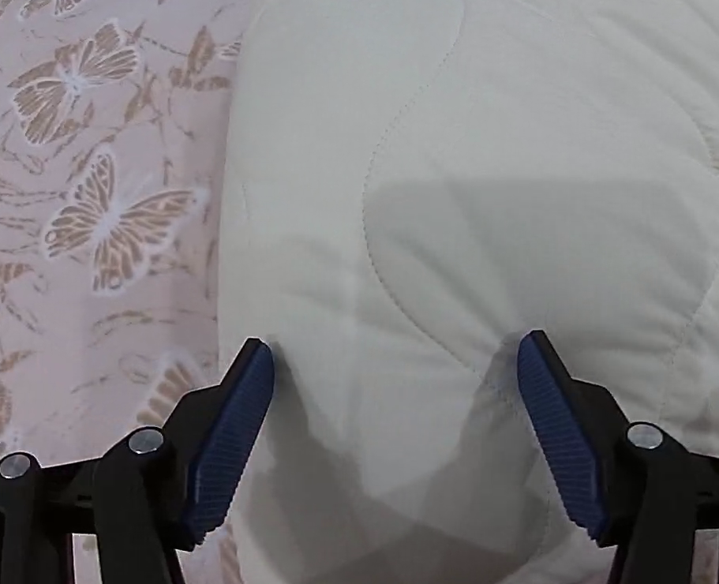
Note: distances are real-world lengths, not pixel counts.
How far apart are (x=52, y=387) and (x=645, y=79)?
0.30 metres

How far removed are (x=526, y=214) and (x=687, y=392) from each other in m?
0.07

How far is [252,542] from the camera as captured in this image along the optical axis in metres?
0.12

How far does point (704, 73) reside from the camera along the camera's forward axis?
0.406 feet

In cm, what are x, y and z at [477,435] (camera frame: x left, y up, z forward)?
(-2.8, -3.6, 11.4)

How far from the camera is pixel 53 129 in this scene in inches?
12.02

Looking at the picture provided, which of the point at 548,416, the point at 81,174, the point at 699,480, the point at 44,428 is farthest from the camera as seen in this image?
the point at 81,174

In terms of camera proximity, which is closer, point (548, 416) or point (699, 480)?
point (699, 480)

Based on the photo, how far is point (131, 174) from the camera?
0.918ft

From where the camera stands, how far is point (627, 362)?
116 mm

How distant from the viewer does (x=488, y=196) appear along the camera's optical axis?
4.74 inches

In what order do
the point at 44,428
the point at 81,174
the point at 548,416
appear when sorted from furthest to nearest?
the point at 81,174, the point at 44,428, the point at 548,416

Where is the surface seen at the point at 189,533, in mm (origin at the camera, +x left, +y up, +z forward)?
(26, -38, 65)

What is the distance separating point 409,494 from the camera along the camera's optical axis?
0.11 meters

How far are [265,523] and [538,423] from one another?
0.07 metres

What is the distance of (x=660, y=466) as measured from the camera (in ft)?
0.21

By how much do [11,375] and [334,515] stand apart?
0.23 metres

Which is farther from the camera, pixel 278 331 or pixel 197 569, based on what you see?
pixel 197 569

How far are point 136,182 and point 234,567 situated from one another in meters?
0.23

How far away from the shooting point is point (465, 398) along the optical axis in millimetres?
116

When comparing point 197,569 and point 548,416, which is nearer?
point 548,416

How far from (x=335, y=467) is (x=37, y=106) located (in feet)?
1.25

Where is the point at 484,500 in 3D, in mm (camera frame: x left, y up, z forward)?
(-30, -53, 111)
